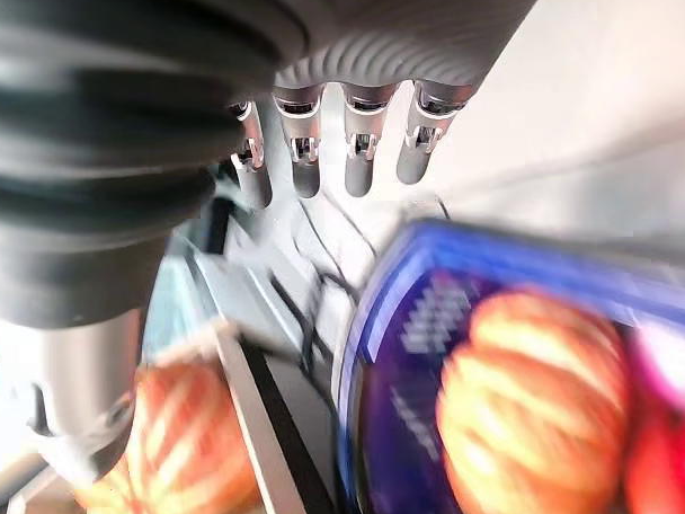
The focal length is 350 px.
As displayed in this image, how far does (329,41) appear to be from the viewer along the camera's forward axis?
0.215 feet

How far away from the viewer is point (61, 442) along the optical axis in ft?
0.24

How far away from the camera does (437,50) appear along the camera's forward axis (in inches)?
3.08

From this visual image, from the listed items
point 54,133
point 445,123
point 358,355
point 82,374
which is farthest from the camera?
point 358,355

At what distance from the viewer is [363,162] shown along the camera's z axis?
16.4cm

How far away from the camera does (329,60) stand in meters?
0.07

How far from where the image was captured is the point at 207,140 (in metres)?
0.06

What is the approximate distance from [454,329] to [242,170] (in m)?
0.29

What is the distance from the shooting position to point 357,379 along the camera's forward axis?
0.35m

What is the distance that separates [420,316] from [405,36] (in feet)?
1.02

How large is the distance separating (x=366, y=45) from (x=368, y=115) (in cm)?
7.0

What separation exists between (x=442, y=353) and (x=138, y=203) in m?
0.38

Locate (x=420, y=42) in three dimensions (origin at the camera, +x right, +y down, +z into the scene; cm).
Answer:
(1.6, -4.3, 7.5)

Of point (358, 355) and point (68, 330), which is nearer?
point (68, 330)

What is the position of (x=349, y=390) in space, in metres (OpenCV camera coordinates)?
(0.007, 0.132, 0.347)

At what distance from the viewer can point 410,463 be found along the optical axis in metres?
0.37

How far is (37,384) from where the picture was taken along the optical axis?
61mm

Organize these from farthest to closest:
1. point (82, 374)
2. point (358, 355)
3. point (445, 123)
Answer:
point (358, 355), point (445, 123), point (82, 374)

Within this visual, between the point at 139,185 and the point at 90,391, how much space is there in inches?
1.73

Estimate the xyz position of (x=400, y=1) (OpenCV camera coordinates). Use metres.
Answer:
(0.010, -0.043, 0.062)

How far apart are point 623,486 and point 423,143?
1.034 feet

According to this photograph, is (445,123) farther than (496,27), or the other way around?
(445,123)

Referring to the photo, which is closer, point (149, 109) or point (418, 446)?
point (149, 109)
